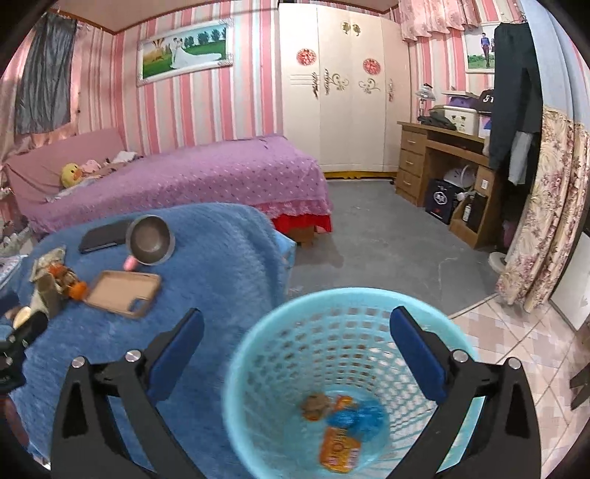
1. Please report the distance between the lens and point (310, 205).
About 1.072 m
2. Please report the distance between the lens and point (389, 118).
About 2.220 m
3. Please report the distance between the lens and point (300, 392).
About 0.310 m
